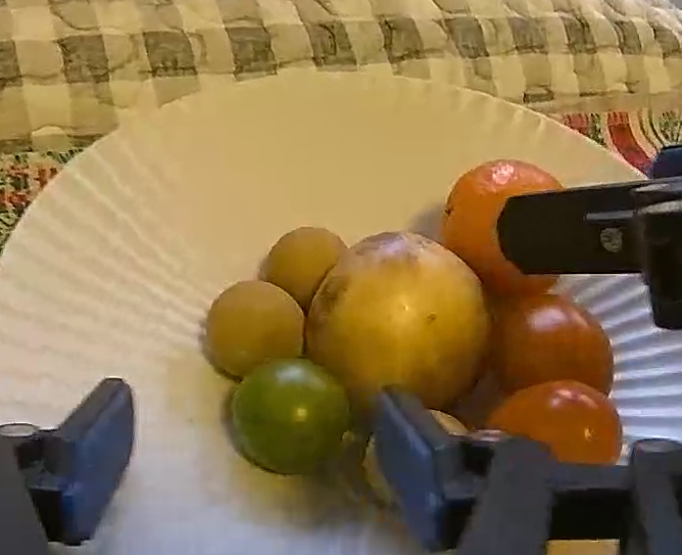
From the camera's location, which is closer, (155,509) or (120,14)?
(155,509)

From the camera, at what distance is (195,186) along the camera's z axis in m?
0.23

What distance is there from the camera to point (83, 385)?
176 mm

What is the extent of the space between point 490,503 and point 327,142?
7.33 inches

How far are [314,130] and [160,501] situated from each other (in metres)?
0.14

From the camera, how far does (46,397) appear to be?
16.6 centimetres

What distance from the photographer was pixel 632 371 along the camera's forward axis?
21.3 cm

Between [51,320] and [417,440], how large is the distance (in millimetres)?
108

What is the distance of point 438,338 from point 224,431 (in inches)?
2.35

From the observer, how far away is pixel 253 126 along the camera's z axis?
252 millimetres

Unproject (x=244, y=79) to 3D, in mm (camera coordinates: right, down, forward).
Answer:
(-34, -71, 267)

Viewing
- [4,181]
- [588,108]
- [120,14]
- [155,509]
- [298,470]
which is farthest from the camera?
[588,108]

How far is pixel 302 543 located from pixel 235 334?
0.190 feet

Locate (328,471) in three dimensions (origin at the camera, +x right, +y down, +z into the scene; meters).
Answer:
(-0.003, 0.049, 0.189)

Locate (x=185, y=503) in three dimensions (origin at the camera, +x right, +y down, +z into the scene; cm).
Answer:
(-3.4, 5.2, 16.5)

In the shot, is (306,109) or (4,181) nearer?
(4,181)

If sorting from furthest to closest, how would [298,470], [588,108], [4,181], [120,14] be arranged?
[588,108]
[120,14]
[4,181]
[298,470]

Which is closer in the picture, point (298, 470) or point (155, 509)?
point (155, 509)

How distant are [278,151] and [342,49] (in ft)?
0.19

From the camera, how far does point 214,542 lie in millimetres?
158

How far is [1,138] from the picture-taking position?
0.765 ft

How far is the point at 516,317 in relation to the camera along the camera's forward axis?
0.20 m

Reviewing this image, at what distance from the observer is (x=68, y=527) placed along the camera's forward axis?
102 millimetres
